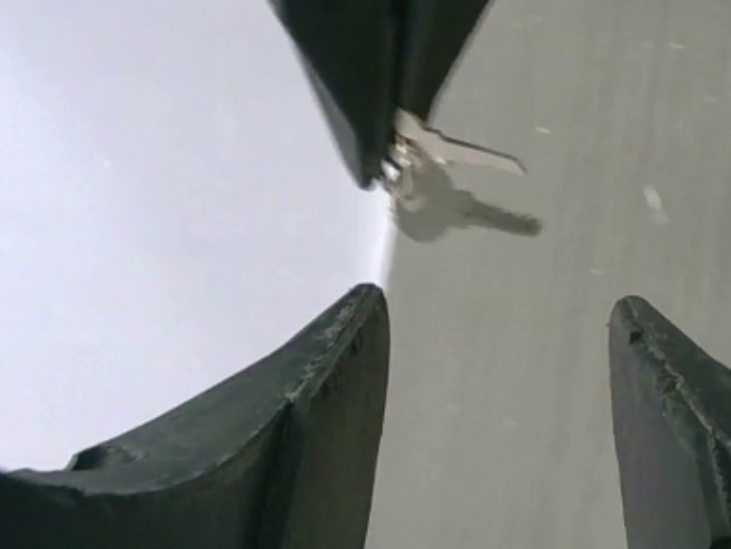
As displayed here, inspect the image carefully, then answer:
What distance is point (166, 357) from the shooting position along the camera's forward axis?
0.69 m

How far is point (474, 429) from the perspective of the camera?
1.824 feet

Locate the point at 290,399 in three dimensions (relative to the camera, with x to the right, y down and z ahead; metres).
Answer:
(-0.008, 0.014, 0.096)

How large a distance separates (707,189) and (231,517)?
354 mm

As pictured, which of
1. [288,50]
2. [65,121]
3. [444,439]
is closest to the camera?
[444,439]

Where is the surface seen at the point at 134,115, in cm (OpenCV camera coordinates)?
(-17.1, -12.2, 65.2)

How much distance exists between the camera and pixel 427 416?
62.1 cm

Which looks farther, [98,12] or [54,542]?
[98,12]

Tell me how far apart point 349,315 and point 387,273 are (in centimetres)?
59.2

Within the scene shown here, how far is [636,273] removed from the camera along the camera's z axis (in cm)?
41.7

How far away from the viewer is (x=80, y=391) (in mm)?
669

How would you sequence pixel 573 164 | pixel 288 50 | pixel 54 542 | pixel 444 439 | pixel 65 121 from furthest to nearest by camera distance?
pixel 288 50, pixel 65 121, pixel 444 439, pixel 573 164, pixel 54 542

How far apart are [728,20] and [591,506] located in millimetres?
260

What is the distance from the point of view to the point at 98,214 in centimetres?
65.4

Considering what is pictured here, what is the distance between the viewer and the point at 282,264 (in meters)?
0.71

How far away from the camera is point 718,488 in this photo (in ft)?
0.23

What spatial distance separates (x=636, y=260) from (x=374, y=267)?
34.5 cm

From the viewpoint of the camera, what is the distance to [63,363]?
26.04 inches

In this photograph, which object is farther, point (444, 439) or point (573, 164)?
point (444, 439)

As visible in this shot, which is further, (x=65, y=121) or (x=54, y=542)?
(x=65, y=121)

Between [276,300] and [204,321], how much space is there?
0.06 m

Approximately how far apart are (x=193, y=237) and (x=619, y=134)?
14.45 inches

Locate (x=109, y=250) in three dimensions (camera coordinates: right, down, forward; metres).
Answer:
(-0.189, -0.020, 0.660)
